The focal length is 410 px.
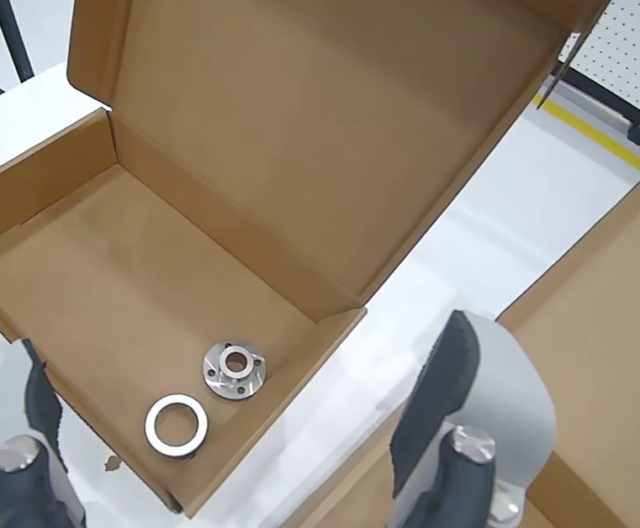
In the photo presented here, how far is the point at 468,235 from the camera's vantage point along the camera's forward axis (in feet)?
1.72

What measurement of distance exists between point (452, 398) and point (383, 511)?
0.28m

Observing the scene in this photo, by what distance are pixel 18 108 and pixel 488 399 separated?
0.58m

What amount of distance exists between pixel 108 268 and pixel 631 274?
1.551 feet

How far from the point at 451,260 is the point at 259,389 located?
277mm

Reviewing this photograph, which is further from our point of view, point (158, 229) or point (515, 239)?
point (515, 239)

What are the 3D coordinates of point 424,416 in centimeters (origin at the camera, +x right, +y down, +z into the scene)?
(2.3, 3.5, 9.1)

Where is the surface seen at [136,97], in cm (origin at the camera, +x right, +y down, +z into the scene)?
(-17.3, -15.6, 36.6)

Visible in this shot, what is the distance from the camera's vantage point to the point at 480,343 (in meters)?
0.09

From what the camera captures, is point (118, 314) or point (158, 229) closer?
point (118, 314)

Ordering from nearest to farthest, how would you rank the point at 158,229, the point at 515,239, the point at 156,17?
the point at 156,17, the point at 158,229, the point at 515,239

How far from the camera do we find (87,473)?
27.1cm

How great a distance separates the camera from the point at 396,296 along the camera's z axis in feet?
1.44

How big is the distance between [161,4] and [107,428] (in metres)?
0.35

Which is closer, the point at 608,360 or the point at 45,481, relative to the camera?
the point at 45,481

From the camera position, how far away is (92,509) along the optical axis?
0.854ft

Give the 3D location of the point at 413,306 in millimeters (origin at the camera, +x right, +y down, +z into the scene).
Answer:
(96, 49, 439)

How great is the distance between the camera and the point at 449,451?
0.251 ft

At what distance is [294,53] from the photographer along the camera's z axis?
0.29 meters

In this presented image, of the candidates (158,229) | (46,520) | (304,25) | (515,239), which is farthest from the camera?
(515,239)

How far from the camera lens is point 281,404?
0.27m

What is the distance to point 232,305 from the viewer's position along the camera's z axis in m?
0.38

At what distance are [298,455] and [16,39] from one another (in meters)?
0.64
